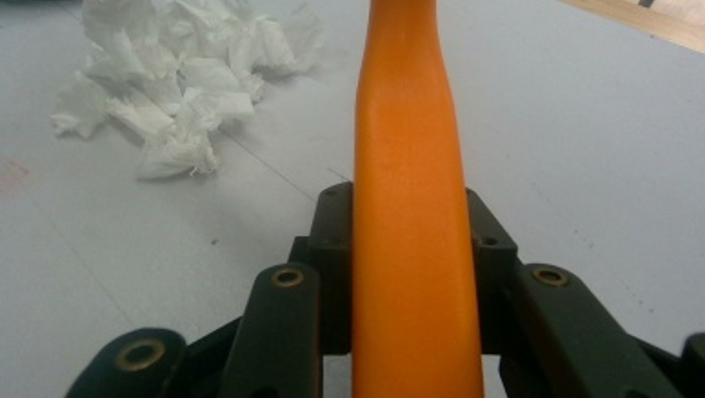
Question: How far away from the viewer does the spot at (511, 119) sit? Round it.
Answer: 24 centimetres

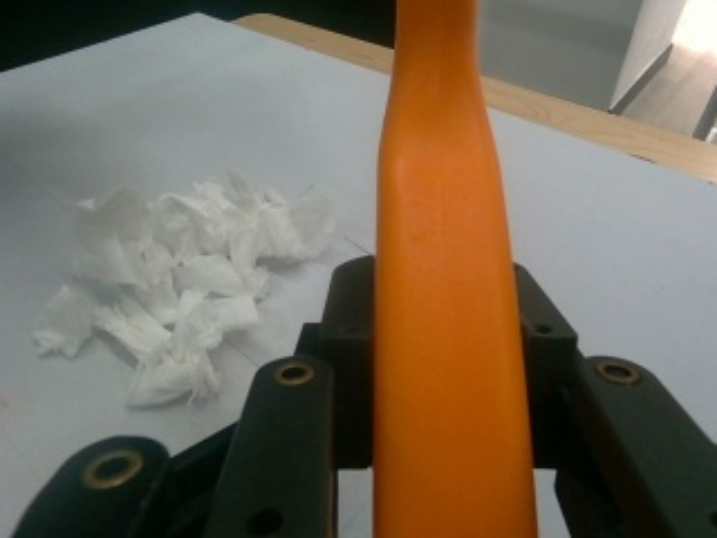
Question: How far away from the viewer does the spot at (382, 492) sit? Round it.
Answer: 7 centimetres

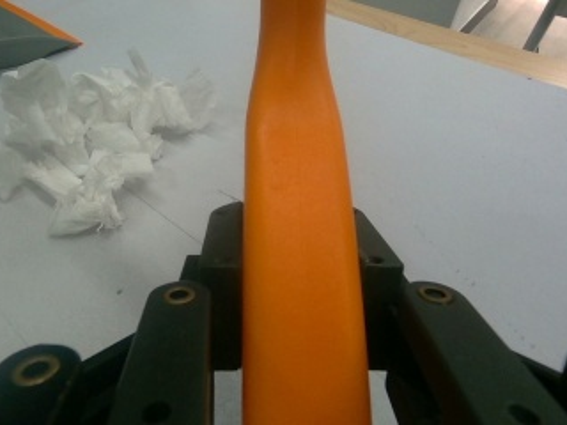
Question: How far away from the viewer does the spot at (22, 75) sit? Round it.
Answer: 21 centimetres

